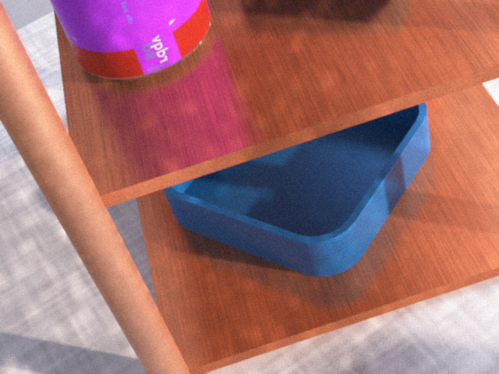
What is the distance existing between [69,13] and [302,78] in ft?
0.38

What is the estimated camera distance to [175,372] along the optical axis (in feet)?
1.52

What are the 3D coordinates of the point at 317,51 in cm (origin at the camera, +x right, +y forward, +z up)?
(3.3, 41.5, 6.5)

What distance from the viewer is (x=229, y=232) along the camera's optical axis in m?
0.53

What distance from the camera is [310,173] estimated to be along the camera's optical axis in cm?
56.1

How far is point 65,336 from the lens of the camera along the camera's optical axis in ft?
1.73

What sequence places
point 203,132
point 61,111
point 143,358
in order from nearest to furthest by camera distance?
point 203,132
point 143,358
point 61,111

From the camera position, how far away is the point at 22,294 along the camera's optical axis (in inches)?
22.03

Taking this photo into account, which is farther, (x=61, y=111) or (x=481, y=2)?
(x=61, y=111)

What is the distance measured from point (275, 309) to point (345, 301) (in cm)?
4.1

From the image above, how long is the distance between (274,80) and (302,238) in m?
0.11

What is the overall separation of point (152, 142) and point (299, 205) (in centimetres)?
17.0

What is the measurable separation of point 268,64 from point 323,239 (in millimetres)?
116

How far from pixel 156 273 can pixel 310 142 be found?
0.14m

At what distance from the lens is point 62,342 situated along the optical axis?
52.4 centimetres

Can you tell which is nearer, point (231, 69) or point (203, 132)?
point (203, 132)

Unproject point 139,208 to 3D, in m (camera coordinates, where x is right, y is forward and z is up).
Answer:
(-0.075, 0.579, -0.014)

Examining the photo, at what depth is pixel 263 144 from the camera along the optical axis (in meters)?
0.38

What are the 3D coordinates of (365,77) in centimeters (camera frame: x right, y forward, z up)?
(5.3, 39.4, 5.0)

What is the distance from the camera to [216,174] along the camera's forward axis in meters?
0.58

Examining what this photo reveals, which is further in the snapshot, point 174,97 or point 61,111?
point 61,111

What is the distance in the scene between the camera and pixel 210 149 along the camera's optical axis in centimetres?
38.4

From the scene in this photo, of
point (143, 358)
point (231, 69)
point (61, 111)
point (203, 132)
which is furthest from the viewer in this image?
point (61, 111)
